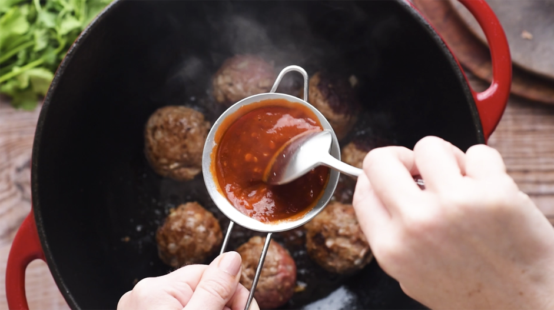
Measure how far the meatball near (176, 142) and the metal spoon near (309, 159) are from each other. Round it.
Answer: About 14 cm
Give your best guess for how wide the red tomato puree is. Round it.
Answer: About 7 cm
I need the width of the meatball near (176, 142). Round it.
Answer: About 5 cm
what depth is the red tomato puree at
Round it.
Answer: About 25 cm
